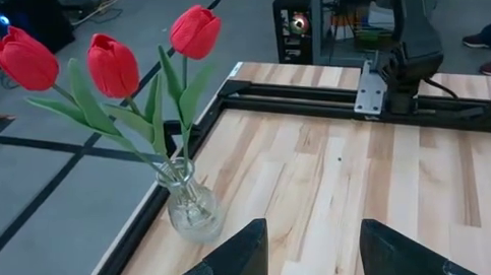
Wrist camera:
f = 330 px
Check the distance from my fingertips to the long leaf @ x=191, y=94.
0.263 metres.

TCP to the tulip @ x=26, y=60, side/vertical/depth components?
Left: 0.211 metres / up: 0.056 metres / forward: 0.173 metres.

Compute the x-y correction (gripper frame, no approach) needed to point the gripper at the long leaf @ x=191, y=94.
Left: 0.104 metres / up: 0.022 metres.

